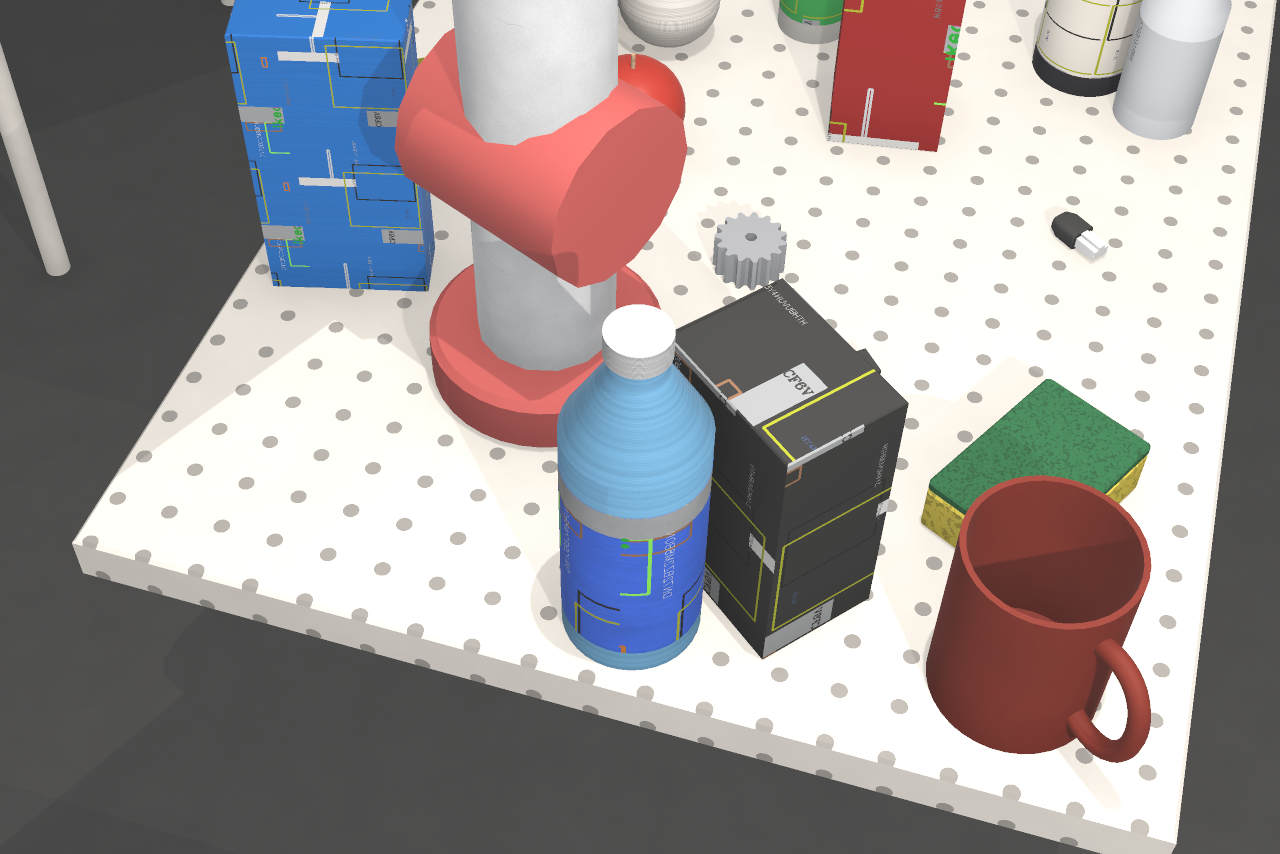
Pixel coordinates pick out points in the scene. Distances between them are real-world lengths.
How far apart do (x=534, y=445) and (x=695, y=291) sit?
0.489 ft

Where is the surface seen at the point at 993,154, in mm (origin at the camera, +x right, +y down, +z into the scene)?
(219, -169, 1102)

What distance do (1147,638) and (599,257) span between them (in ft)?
1.071

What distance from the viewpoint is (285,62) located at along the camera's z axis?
893 mm

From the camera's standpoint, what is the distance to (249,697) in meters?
1.722

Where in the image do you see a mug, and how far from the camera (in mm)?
(1026, 659), 771 mm

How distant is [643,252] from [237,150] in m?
1.321

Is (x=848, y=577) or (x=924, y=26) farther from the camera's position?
(x=924, y=26)

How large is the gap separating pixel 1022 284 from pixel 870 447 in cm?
29.4

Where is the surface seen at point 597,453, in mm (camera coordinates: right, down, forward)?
(-18, 11, 746)

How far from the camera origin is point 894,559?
0.900 m

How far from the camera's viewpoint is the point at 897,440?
0.787 m

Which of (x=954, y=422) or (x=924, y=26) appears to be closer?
(x=954, y=422)

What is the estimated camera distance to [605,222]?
842 millimetres

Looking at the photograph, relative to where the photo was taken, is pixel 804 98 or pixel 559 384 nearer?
pixel 559 384

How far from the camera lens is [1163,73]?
1076mm

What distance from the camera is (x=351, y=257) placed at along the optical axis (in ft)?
3.267

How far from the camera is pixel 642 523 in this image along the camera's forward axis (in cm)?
76.5

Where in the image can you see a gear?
(749,250)
